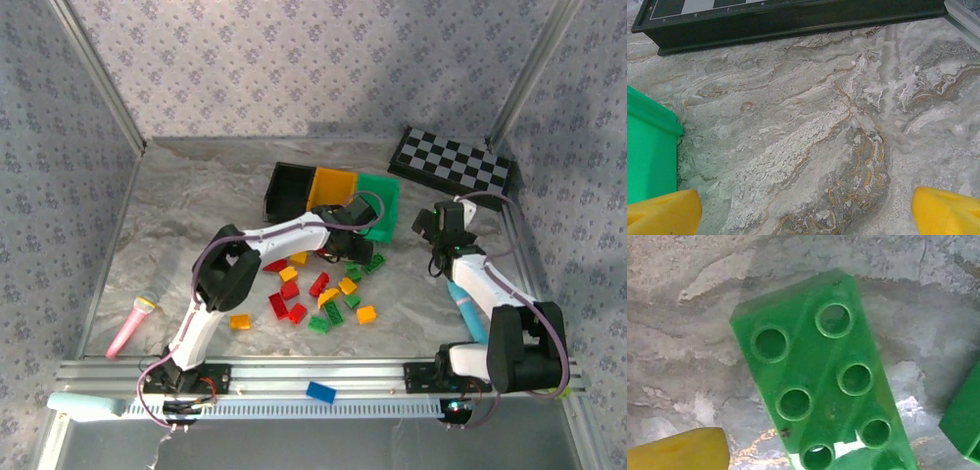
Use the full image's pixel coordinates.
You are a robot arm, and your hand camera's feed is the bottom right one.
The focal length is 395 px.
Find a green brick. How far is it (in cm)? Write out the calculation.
Location: (827, 410)
Opposite edges: (773, 420), (885, 378)
Size in the image = sqrt((885 - 773)**2 + (420 - 378)**2) = 120 px
Actual size ~ 3.0 cm
Depth = focal length * actual size / size in the image = 395 * 3.0 / 120 = 9.9 cm
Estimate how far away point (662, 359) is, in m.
0.109
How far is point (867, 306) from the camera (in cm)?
11.9
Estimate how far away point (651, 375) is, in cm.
10.9
